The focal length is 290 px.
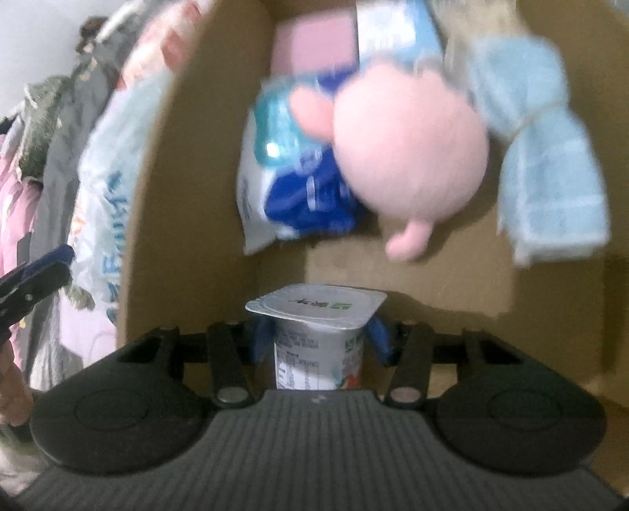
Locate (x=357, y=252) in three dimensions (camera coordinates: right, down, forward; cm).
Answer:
(2.4, 0.8, 19.9)

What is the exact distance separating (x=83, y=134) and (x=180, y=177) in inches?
19.08

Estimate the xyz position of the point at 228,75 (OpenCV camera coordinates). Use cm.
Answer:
(-7.2, -12.9, 19.7)

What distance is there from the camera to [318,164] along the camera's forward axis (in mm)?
184

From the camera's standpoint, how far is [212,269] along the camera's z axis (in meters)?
0.184

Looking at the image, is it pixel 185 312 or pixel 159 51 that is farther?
pixel 159 51

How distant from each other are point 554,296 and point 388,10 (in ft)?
0.930

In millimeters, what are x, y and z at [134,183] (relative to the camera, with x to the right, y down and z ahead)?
(-135, -41, 179)

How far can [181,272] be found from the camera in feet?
0.525

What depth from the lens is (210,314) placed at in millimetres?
179

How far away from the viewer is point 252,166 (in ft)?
0.669

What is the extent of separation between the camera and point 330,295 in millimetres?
140

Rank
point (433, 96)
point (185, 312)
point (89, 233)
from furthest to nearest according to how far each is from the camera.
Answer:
1. point (89, 233)
2. point (185, 312)
3. point (433, 96)

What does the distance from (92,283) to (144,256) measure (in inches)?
3.83

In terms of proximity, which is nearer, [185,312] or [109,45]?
[185,312]

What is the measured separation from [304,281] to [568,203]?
0.179 metres

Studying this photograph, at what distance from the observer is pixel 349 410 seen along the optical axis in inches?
2.10

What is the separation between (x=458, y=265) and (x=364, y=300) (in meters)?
0.082

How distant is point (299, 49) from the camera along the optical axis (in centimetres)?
23.8

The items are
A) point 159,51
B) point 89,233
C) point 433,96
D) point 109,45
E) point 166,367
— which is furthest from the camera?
point 109,45

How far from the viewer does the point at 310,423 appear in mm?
49

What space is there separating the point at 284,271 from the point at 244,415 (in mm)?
165

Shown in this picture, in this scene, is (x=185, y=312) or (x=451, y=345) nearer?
(x=451, y=345)
